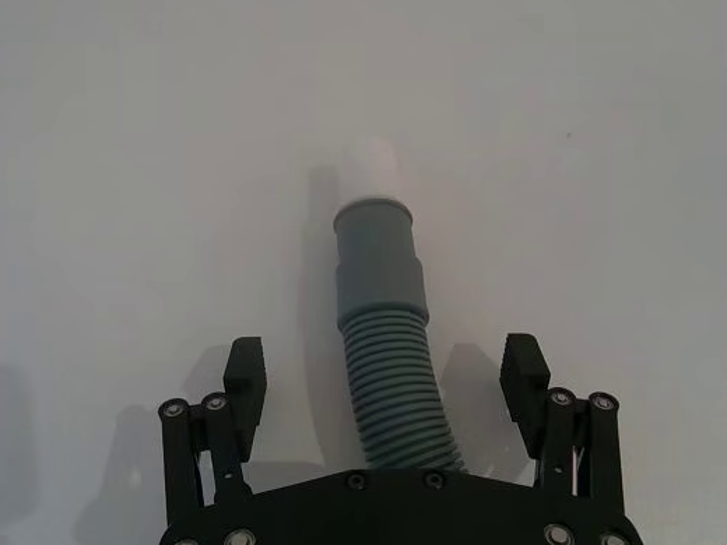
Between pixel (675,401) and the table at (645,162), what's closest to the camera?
Of pixel (675,401) and the table at (645,162), the one in front from the camera's view is pixel (675,401).

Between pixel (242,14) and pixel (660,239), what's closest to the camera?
Of pixel (242,14) and pixel (660,239), the one in front from the camera's view is pixel (660,239).

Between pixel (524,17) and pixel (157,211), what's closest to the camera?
Of pixel (524,17) and pixel (157,211), the one in front from the camera's view is pixel (157,211).

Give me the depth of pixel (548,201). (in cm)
The scene depth at pixel (548,201) is 21.2cm.

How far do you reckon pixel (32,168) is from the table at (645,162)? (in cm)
Going straight from pixel (32,168) to the table at (645,162) covers 24.5cm.

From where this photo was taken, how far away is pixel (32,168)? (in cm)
From where the picture was taken, pixel (32,168) is about 21.7cm away.

